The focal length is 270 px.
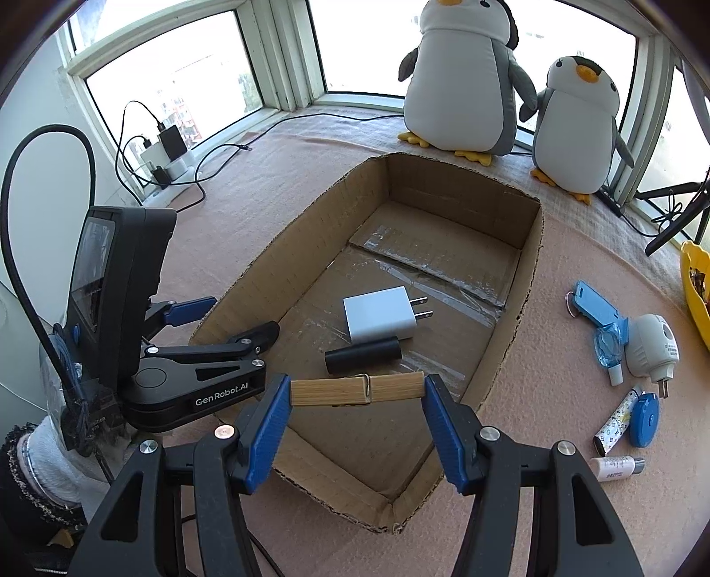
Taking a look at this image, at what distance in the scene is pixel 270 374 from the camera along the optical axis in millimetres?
198

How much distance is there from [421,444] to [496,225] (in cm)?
20.1

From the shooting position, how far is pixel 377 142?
375 millimetres

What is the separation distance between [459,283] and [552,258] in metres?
0.120

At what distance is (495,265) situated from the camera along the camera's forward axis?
0.221m

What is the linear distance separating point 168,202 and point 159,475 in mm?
489

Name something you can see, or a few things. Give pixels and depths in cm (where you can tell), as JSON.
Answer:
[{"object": "white square wall charger", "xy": [381, 319], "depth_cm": 18.5}, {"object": "blue key-shaped tag", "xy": [595, 306]}, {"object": "pale wooden spring clothespin", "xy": [355, 389], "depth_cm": 10.9}, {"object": "small white bottle", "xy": [617, 468]}, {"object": "matte black cylinder", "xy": [363, 353], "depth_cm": 18.0}, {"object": "shallow brown cardboard box", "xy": [530, 266], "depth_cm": 15.8}]

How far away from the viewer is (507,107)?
0.252m

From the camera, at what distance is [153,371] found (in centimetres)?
10.8

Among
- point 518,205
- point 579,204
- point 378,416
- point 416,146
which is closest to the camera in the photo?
point 378,416

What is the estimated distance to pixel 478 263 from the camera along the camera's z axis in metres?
0.224

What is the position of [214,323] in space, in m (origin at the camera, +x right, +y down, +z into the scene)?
(-0.097, 0.010, 0.169)

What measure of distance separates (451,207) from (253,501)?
30.8 cm

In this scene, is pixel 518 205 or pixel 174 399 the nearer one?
pixel 174 399

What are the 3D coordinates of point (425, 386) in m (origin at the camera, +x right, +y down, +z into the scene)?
(0.029, 0.033, 0.108)

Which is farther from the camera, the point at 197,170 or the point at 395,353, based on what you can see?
the point at 197,170

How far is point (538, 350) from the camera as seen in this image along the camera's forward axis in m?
0.183

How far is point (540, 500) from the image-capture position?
0.052 m
